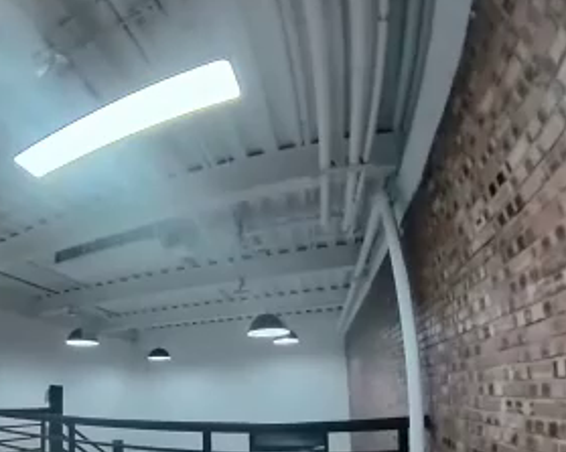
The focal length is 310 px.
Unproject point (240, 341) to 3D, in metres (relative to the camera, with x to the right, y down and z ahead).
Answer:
(-0.884, 2.536, 6.500)

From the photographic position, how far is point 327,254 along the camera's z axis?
4.216 meters

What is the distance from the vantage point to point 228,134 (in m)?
2.385

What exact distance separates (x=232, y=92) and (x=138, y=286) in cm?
388.5

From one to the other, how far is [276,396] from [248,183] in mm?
5197

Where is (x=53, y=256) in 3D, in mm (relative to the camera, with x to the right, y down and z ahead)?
(-2910, 215, 3302)

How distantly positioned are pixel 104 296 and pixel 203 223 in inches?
100.27

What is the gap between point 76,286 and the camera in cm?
439.6

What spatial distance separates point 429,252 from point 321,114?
1032mm

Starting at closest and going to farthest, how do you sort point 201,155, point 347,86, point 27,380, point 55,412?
1. point 347,86
2. point 201,155
3. point 55,412
4. point 27,380

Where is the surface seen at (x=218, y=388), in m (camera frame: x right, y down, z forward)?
(-1.346, 3.585, 6.118)

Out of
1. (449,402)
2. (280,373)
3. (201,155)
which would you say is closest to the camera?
(449,402)

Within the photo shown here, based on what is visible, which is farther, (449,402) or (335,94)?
(335,94)

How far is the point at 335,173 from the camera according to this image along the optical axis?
2206 mm

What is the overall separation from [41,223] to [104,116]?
7.611 ft

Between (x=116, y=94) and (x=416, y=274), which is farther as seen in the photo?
(x=416, y=274)

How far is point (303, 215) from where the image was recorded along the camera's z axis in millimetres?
3195

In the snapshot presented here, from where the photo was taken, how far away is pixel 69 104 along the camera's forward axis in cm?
176.6

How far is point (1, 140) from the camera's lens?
1.763 meters

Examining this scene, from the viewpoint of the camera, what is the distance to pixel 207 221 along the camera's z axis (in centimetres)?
324.5

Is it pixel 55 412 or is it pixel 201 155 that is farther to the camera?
pixel 55 412

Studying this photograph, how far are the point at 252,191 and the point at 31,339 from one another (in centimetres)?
483.7

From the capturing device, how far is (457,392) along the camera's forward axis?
1475 mm
